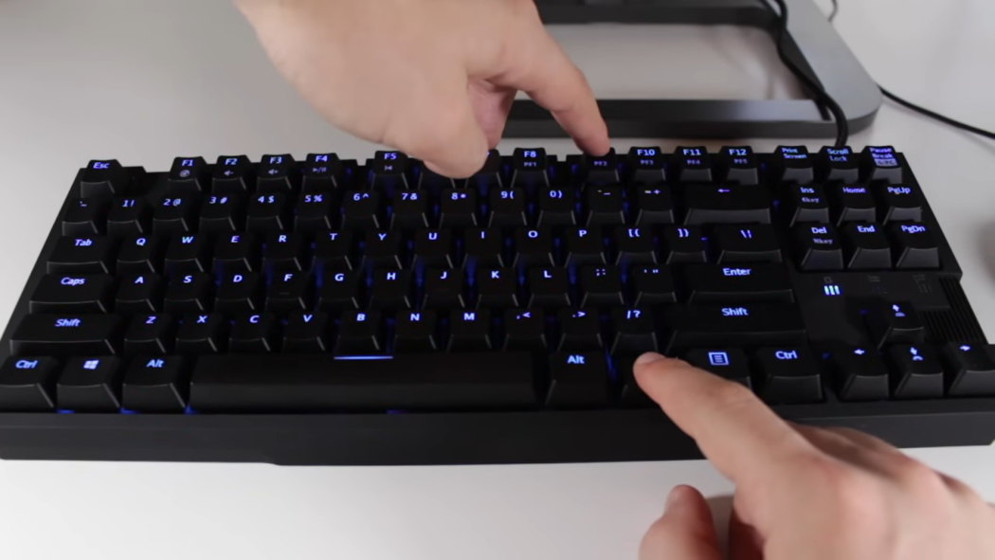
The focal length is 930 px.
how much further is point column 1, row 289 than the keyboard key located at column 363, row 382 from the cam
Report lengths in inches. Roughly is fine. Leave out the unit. 2
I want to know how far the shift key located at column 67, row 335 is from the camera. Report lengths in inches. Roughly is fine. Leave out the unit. 13
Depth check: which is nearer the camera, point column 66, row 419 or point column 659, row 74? point column 66, row 419
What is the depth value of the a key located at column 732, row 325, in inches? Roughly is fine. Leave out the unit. 13
